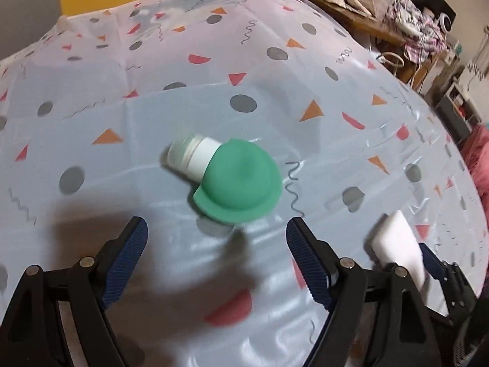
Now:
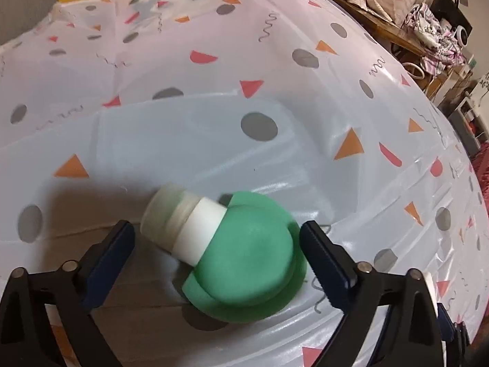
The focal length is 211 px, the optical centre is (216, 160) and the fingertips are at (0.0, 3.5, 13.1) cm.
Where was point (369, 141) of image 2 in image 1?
[331, 110]
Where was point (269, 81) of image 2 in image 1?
[250, 72]
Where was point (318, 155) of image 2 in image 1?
[287, 119]
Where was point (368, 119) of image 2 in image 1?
[331, 95]
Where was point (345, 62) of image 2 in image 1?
[312, 54]
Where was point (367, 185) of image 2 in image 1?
[329, 138]
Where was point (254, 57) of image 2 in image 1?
[238, 56]
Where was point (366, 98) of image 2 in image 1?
[331, 80]
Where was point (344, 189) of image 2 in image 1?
[308, 140]
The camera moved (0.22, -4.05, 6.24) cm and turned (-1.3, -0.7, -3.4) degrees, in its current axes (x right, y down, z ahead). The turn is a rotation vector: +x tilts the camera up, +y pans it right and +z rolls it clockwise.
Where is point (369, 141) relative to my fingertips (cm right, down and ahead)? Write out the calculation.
In image 1: (331, 110)
Lens distortion: too large to triangulate
Depth ≈ 16.2 cm
Right of the camera ≈ 14.6 cm
Down from the camera ≈ -1.8 cm
Offset = (right, down, depth) - fingertips = (14.6, -1.8, 16.2) - (0.0, 3.5, 13.1) = (14.6, -5.3, 3.1) cm
Between the fingers? no
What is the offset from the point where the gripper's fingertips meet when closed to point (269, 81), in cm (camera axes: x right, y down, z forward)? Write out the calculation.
In image 1: (250, 72)
Lens distortion: too large to triangulate
Depth ≈ 19.3 cm
Right of the camera ≈ 5.3 cm
Down from the camera ≈ -7.7 cm
Offset = (right, down, depth) - fingertips = (5.3, -7.7, 19.3) - (0.0, 3.5, 13.1) = (5.3, -11.2, 6.2) cm
Between the fingers? no
